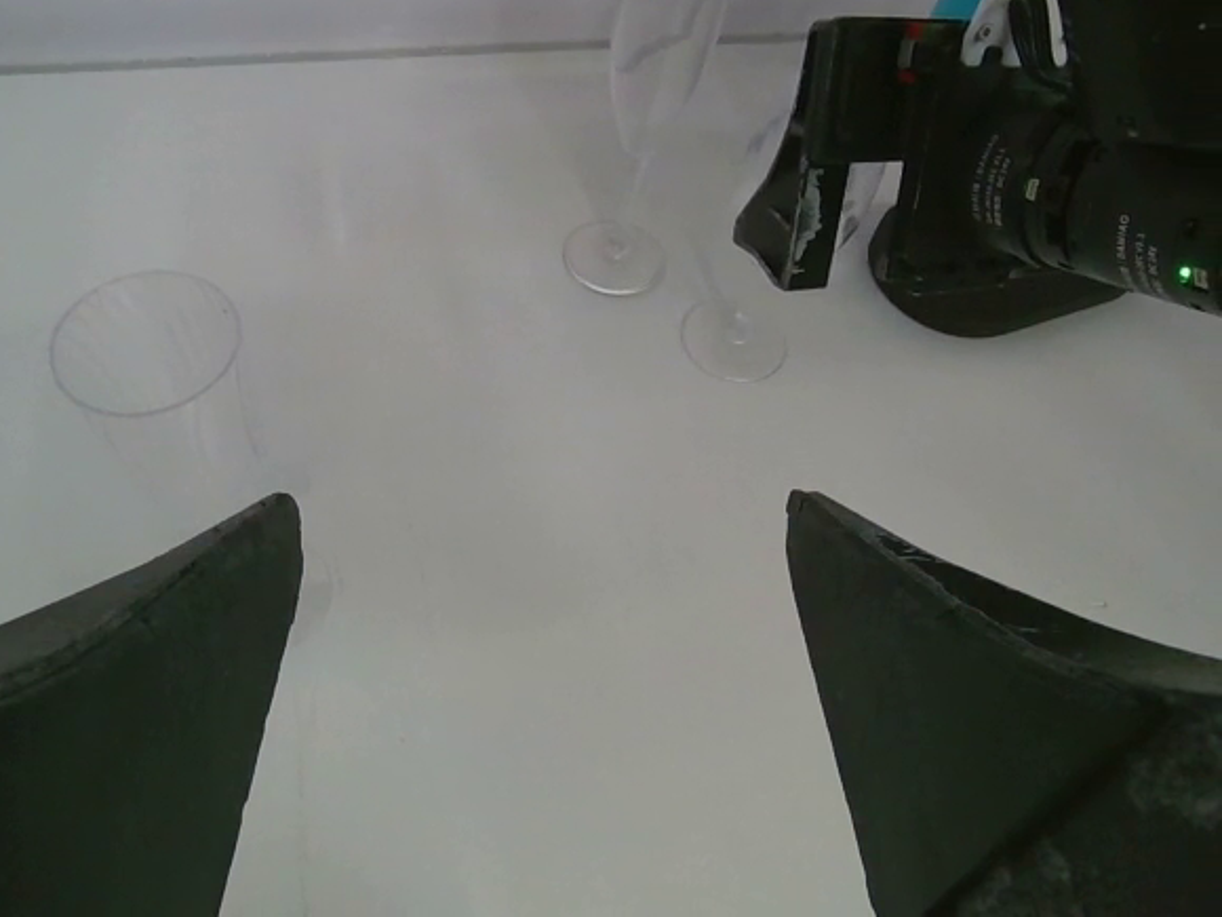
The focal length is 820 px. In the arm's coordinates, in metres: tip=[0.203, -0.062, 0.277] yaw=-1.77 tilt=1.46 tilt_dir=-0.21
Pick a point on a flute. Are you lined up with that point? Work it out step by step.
Flute: pixel (654, 98)
Going straight down, the gripper lands at: (497, 780)
Gap right in the picture ≈ 0.069 m
Gap up in the picture ≈ 0.307 m
Picture right, in the arm's axes = (cos(yaw), sin(yaw)) = (cos(-1.77), sin(-1.77)) = (-0.198, -0.980)
Picture up, in the arm's axes = (-sin(yaw), cos(yaw)) = (0.980, -0.198)
Move = gap right × picture right + gap up × picture up = 0.069 × (-0.198, -0.980) + 0.307 × (0.980, -0.198) = (0.287, -0.128) m
Target = tip + move = (0.203, -0.062) + (0.287, -0.128) = (0.490, -0.190) m
Length of the move = √(0.287² + (-0.128)²) = 0.314 m
Lined up (within 0.02 m)? 0.314 ≥ 0.02, so no
